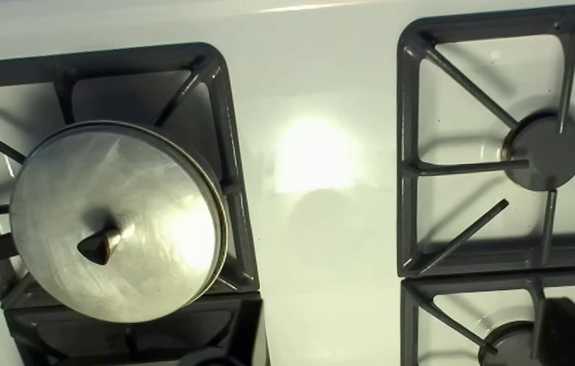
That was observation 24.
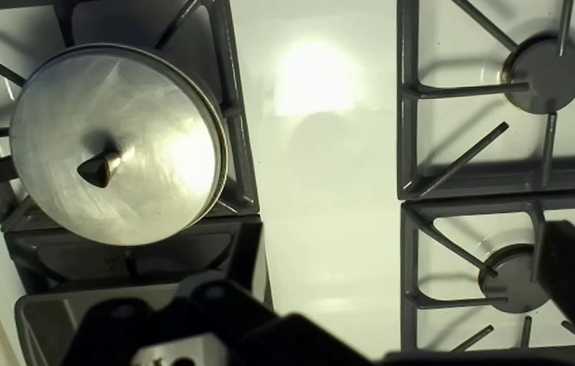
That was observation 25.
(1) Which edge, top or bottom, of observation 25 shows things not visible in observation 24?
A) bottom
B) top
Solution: A) bottom
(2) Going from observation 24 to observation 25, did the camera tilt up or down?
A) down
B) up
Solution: A) down
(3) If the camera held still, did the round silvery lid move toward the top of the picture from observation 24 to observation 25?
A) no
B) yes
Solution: B) yes
